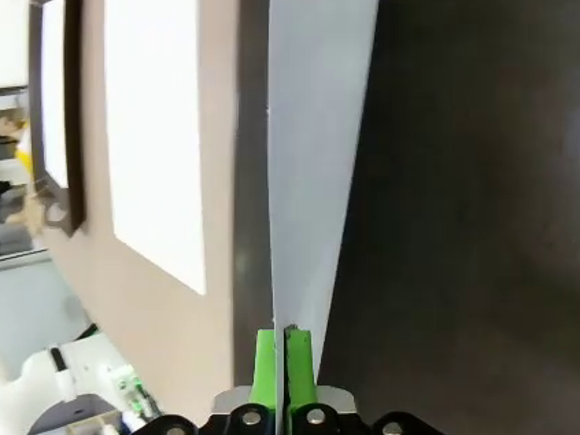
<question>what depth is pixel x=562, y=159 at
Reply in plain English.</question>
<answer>0.164 m, roughly.</answer>
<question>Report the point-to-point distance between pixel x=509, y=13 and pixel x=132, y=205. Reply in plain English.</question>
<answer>That's roughly 0.437 m.</answer>
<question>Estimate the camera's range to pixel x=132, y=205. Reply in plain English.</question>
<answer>It's about 0.516 m away.</answer>
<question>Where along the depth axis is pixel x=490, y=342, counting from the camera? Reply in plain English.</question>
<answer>The camera is 0.201 m from pixel x=490, y=342.</answer>
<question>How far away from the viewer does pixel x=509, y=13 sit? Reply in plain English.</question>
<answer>0.168 m from the camera.</answer>
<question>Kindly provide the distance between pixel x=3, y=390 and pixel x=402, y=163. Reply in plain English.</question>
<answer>roughly 0.881 m</answer>
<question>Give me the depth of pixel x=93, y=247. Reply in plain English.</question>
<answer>Roughly 0.665 m from the viewpoint.</answer>
